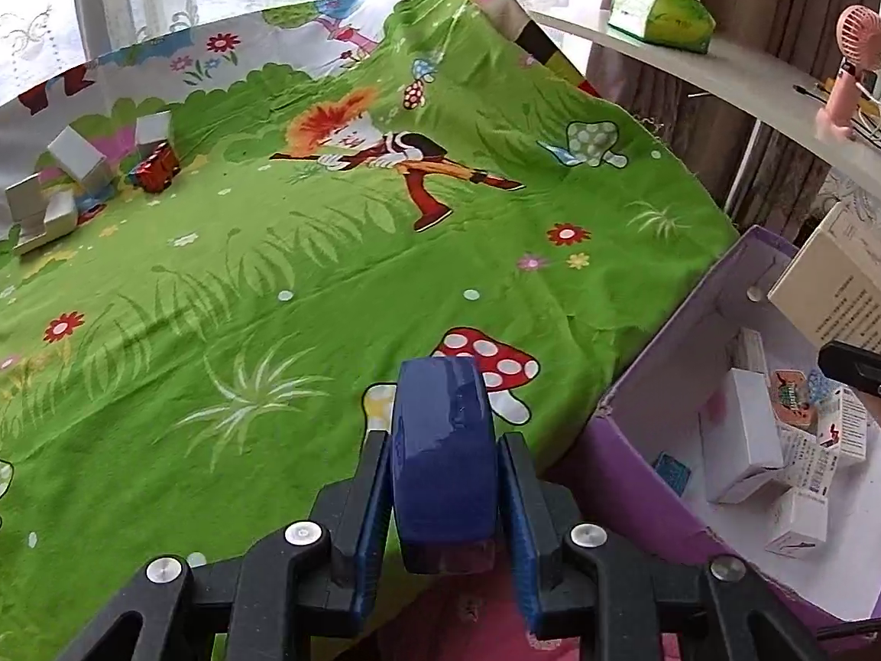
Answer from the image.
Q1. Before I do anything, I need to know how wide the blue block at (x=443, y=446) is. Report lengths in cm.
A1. 2.3 centimetres

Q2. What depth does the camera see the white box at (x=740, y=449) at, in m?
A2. 0.282 metres

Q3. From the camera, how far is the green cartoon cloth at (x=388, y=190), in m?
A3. 0.394 metres

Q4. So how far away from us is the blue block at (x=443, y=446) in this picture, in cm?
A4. 9.9 centimetres

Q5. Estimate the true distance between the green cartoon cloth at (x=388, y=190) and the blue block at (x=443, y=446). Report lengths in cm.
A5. 32.9 centimetres

